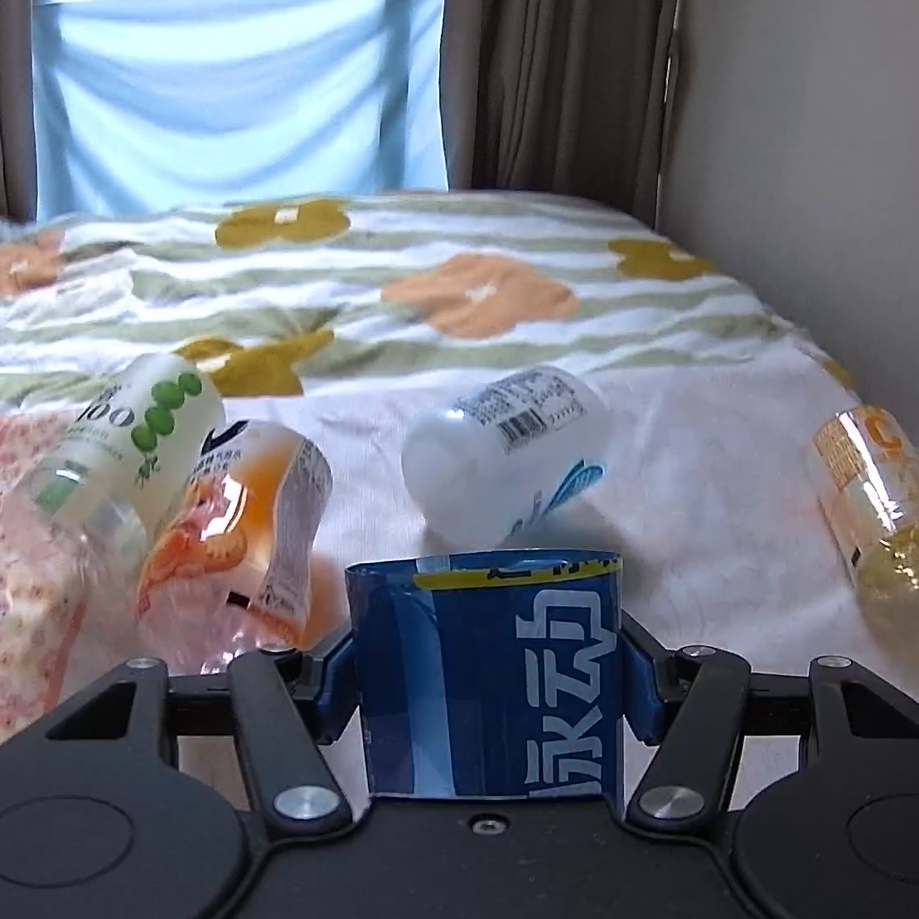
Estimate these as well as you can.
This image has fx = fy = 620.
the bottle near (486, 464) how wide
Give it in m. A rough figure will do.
My estimate is 0.05m.
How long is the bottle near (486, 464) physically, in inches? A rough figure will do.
Probably 3in.
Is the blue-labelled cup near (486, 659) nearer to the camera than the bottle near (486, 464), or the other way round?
Going with the blue-labelled cup.
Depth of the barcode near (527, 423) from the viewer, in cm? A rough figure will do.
24cm or so.
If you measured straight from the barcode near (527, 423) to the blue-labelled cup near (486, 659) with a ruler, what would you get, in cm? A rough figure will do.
That's roughly 14cm.
